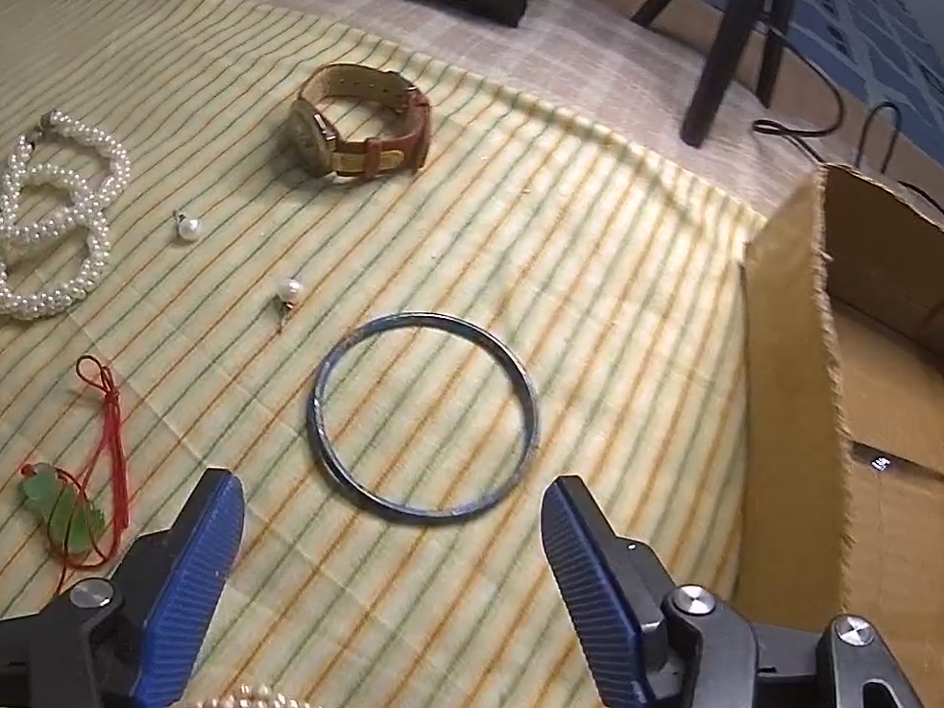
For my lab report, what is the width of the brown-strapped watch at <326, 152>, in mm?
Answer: 56 mm
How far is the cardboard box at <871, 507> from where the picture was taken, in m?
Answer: 0.170 m
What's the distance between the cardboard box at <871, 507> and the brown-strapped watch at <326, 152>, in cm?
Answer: 26.3 cm
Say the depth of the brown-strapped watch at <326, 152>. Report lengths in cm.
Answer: 21.8 cm
